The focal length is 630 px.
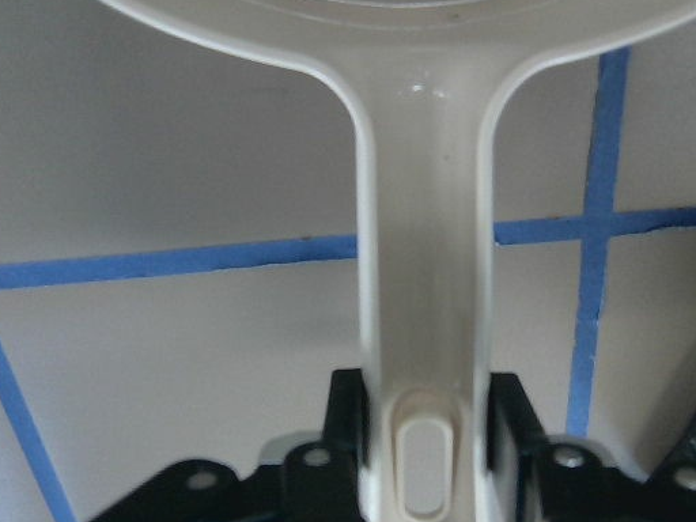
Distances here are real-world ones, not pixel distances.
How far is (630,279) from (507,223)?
5.3cm

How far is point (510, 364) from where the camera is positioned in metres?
0.241

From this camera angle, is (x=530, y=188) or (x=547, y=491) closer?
(x=547, y=491)

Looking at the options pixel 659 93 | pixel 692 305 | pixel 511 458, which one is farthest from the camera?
pixel 692 305

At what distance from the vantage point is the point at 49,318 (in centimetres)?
23.2

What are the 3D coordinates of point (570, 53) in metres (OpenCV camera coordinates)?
(0.050, -0.047, 0.141)

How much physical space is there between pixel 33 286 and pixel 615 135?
0.209m

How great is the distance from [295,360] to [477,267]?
0.368 feet

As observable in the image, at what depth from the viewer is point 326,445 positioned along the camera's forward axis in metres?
0.112

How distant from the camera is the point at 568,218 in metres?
0.221

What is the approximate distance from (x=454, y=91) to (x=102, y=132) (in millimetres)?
123

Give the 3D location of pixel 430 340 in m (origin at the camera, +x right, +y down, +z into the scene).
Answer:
(0.020, 0.019, 0.149)

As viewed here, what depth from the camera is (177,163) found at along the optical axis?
212mm

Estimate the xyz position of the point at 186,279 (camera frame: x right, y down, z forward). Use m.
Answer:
(-0.057, 0.007, 0.227)

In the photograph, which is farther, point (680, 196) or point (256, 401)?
point (256, 401)

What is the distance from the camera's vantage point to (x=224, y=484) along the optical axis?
0.100 metres

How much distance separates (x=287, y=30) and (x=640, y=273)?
15.7cm

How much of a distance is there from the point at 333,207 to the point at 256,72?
5.0cm

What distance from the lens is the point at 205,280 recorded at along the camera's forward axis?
0.745 ft

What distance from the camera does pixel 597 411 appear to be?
249 millimetres

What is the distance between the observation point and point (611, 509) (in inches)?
3.66

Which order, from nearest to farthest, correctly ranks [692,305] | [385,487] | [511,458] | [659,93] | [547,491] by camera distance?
[547,491] → [511,458] → [385,487] → [659,93] → [692,305]

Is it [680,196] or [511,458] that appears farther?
[680,196]
